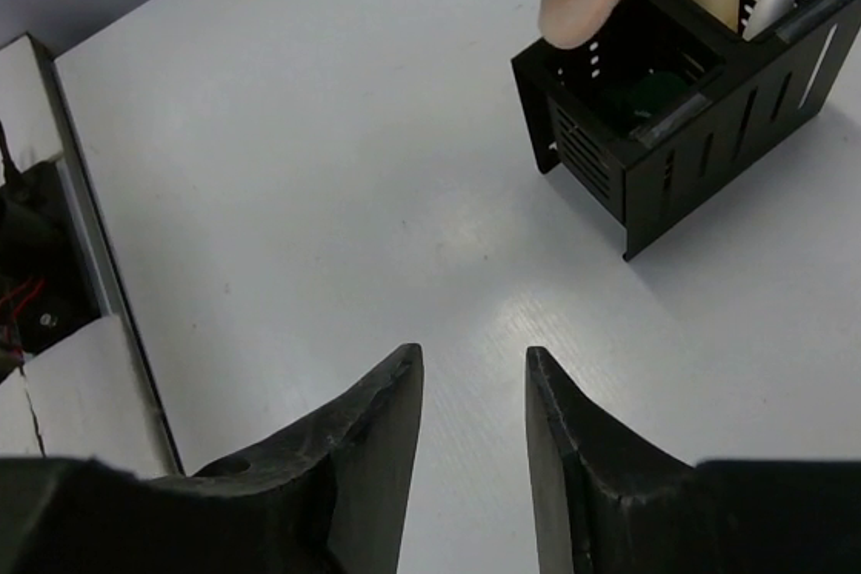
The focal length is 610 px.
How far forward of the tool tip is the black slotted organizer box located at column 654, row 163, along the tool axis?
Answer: Close to 19 cm.
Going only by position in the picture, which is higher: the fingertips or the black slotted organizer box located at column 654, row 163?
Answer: The black slotted organizer box located at column 654, row 163 is higher in the picture.
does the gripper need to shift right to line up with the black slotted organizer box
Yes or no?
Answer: Yes.
